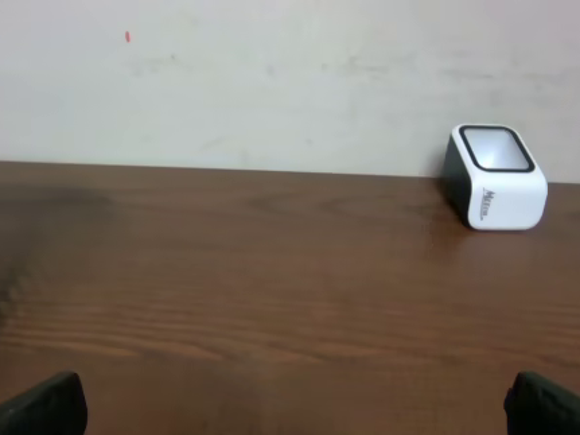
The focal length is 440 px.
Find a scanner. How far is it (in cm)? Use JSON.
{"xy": [495, 175], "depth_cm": 47.5}
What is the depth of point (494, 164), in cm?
49.3
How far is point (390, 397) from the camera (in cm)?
30.0
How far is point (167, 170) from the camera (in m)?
0.62
